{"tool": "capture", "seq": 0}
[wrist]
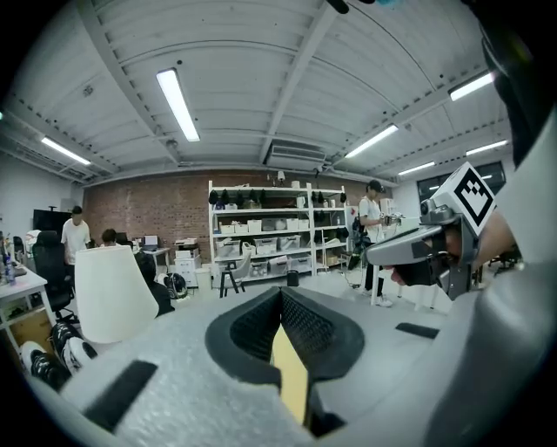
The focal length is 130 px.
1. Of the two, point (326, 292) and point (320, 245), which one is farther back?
point (320, 245)
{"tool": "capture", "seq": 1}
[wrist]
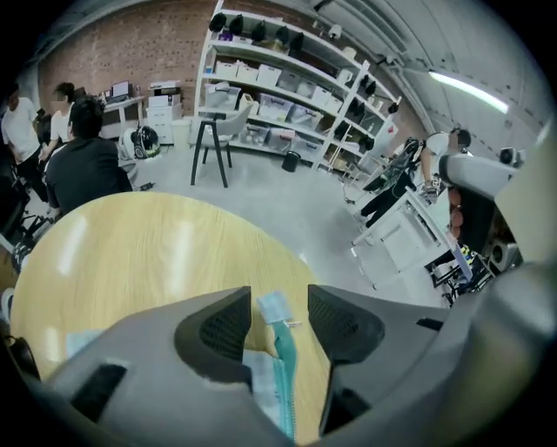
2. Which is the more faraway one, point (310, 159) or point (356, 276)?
point (310, 159)
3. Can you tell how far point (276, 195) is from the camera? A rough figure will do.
1.4 m
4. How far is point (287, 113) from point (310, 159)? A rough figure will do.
0.9 m
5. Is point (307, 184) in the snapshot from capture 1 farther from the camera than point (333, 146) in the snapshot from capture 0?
no
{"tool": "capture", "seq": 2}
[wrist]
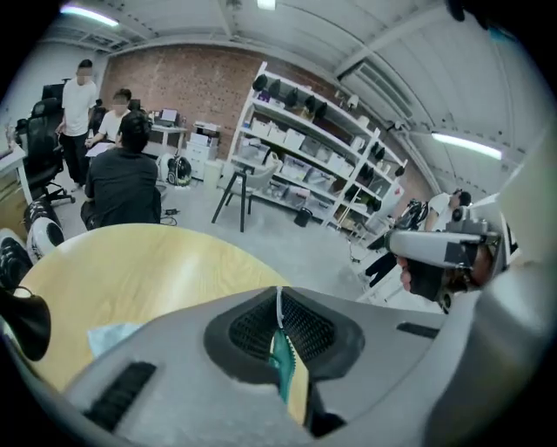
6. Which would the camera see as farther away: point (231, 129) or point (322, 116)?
point (231, 129)
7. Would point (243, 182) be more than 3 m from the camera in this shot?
no
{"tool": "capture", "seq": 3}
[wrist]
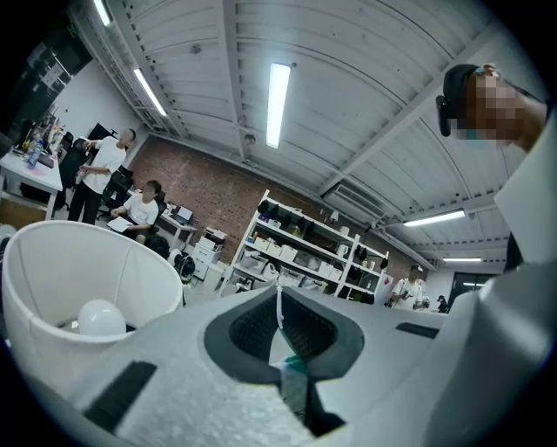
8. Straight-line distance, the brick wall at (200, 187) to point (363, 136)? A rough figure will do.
3.3 m
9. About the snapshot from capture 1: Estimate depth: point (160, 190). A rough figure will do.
1.0 m
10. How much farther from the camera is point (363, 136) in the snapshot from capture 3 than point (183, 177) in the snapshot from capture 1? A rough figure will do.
0.2 m
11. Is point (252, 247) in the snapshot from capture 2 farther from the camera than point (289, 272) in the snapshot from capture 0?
no
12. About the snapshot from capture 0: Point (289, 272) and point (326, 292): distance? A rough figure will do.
0.7 m
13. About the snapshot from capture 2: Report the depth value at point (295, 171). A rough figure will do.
1.9 m
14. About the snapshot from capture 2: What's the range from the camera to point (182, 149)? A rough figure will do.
2.1 m
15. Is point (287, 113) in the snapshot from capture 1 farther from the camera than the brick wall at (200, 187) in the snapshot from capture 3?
no
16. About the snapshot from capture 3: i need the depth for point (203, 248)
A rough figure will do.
2.1 m
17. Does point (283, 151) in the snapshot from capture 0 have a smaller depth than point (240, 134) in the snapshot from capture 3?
no
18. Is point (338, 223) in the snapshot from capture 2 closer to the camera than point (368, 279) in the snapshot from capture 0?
no
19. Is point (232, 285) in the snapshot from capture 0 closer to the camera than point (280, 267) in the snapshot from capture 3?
yes
